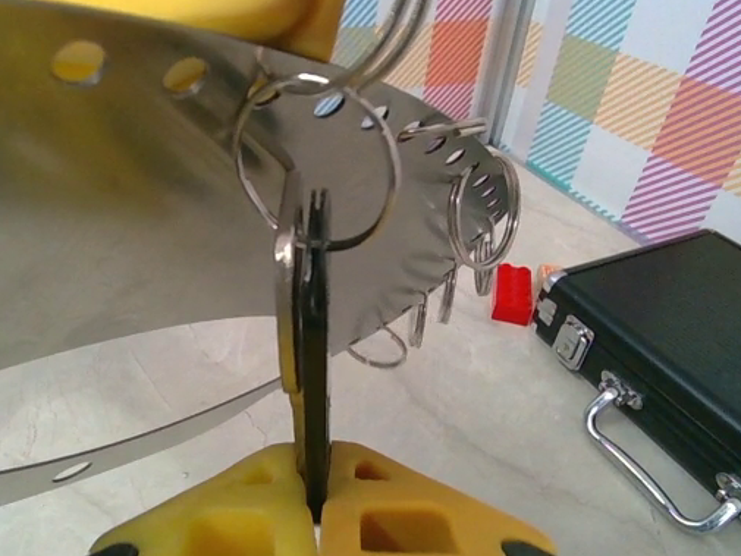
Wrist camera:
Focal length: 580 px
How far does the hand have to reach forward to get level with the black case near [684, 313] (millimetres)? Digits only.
305
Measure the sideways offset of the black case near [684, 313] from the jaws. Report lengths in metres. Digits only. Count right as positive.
0.282
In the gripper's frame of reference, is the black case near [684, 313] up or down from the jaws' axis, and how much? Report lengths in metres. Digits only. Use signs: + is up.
-0.151
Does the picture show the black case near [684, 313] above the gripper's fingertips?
yes
